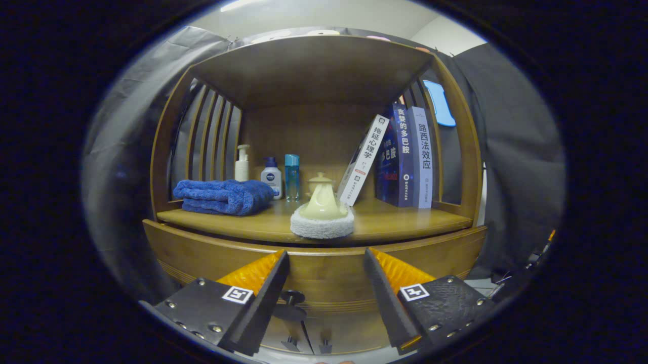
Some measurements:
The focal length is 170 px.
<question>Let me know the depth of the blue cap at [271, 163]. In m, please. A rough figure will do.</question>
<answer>0.46 m</answer>
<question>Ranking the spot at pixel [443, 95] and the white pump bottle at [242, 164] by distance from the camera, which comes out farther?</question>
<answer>The spot at pixel [443, 95]</answer>
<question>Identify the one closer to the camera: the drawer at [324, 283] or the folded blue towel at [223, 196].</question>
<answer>The drawer</answer>
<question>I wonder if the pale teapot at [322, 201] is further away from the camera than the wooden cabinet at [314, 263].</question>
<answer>Yep</answer>
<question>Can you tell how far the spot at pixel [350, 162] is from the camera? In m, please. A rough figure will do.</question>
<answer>0.51 m</answer>
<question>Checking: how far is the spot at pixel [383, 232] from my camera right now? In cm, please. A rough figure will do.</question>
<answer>19 cm</answer>
